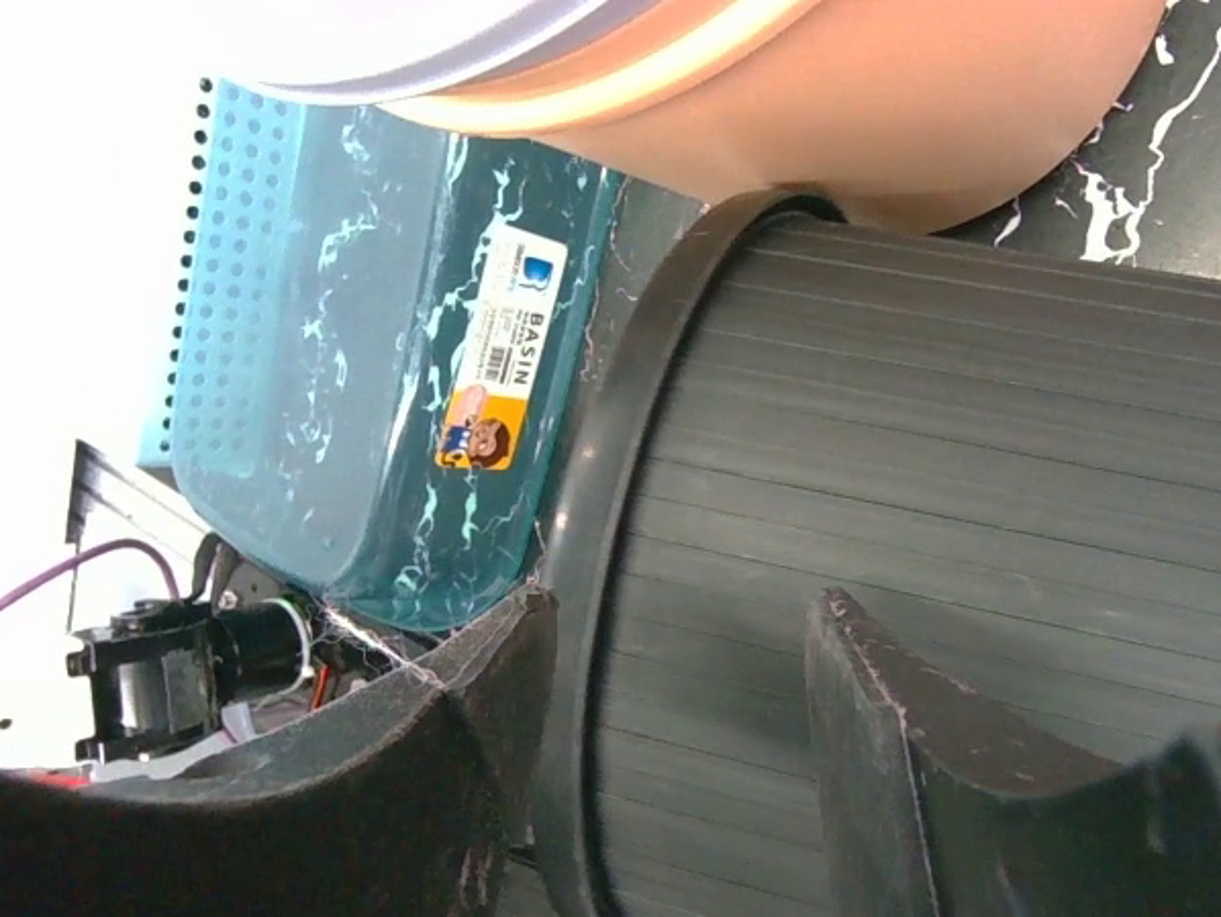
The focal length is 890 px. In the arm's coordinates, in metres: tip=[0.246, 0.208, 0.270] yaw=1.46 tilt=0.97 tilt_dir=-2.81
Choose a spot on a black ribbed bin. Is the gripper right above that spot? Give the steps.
Black ribbed bin: at (1199, 501)
Spot straight below the gripper: (759, 584)
Error right in the picture: about 0.075 m
Error up in the picture: about 0.016 m
Picture right, in the arm's axes = (cos(yaw), sin(yaw)) = (cos(1.46), sin(1.46)) = (0.111, 0.994)
Picture up, in the arm's axes = (-sin(yaw), cos(yaw)) = (-0.994, 0.111)
Move = error right * picture right + error up * picture up = 0.075 * (0.111, 0.994) + 0.016 * (-0.994, 0.111) = (-0.008, 0.076) m
Target = tip + move = (0.246, 0.208) + (-0.008, 0.076) = (0.238, 0.284) m
Distance to move = sqrt((-0.008)^2 + 0.076^2) = 0.076 m
Lined up (within 0.02 m)? 0.076 >= 0.02, so no
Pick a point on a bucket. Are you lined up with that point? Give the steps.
Bucket: at (909, 107)
Spot straight below the gripper: (759, 584)
Error right in the picture: about 0.004 m
Error up in the picture: about 0.118 m
Picture right, in the arm's axes = (cos(yaw), sin(yaw)) = (cos(1.46), sin(1.46)) = (0.111, 0.994)
Picture up, in the arm's axes = (-sin(yaw), cos(yaw)) = (-0.994, 0.111)
Move = error right * picture right + error up * picture up = 0.004 * (0.111, 0.994) + 0.118 * (-0.994, 0.111) = (-0.117, 0.017) m
Target = tip + move = (0.246, 0.208) + (-0.117, 0.017) = (0.129, 0.225) m
Distance to move = sqrt((-0.117)^2 + 0.017^2) = 0.118 m
Lined up (within 0.02 m)? 0.118 >= 0.02, so no
